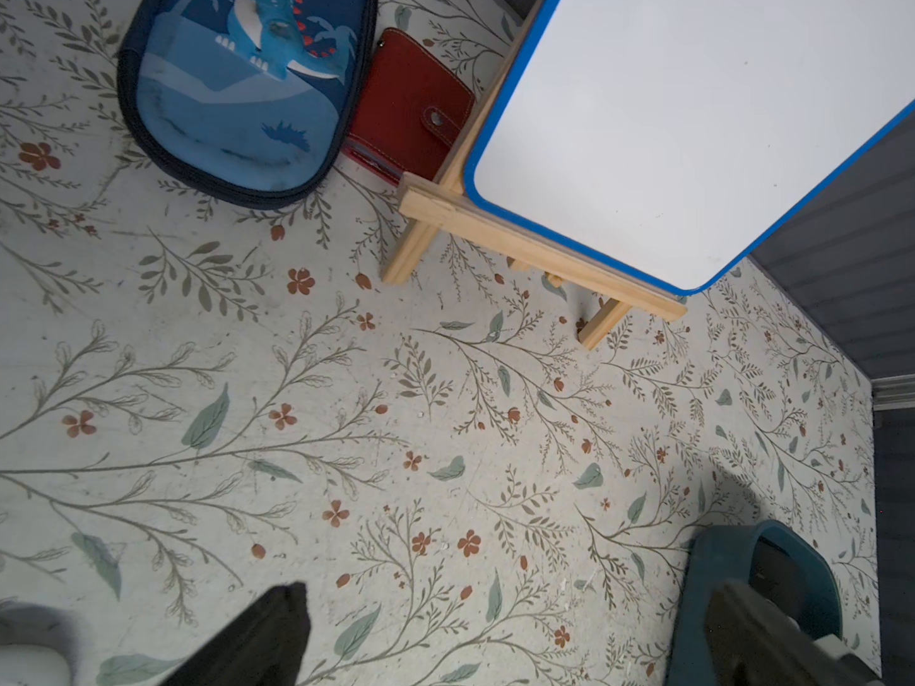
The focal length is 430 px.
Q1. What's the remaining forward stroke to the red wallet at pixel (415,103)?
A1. Approximately 29.9 centimeters.

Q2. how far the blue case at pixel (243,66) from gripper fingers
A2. Approximately 29.1 centimeters.

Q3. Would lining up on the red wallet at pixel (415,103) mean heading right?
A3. No.

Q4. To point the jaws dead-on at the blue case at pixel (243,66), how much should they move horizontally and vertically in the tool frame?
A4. Left by 14.5 centimeters and up by 12.0 centimeters.

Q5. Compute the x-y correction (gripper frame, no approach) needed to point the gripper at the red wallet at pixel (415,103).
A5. Left by 6.3 centimeters and up by 10.7 centimeters.

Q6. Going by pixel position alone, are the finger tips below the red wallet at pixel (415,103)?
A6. Yes.

